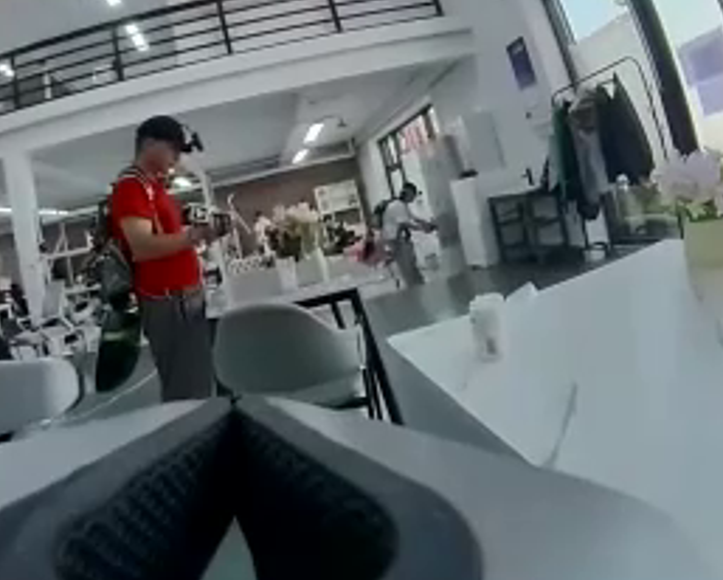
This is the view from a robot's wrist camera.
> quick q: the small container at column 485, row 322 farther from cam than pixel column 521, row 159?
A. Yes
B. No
B.
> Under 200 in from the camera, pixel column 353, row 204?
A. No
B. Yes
A.
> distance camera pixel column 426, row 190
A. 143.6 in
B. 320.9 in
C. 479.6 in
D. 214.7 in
D.
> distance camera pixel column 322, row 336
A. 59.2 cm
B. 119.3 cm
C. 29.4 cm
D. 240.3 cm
B.
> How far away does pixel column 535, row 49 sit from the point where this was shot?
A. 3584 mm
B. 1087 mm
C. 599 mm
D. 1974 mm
A.
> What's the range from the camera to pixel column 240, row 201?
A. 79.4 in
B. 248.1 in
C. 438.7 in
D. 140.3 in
B.
